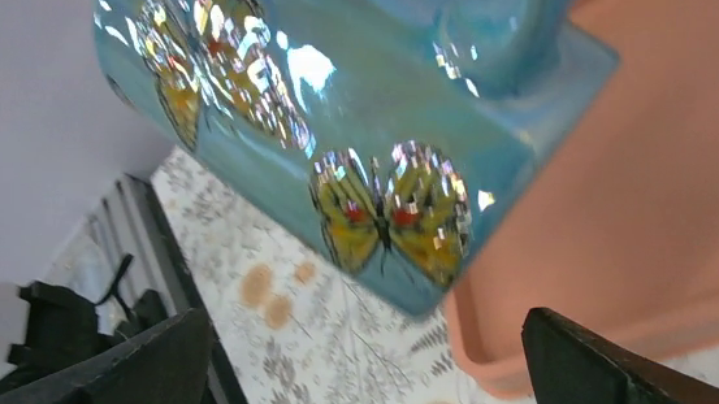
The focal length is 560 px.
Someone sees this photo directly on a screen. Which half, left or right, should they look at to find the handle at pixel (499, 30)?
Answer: right
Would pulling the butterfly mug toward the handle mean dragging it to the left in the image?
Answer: no
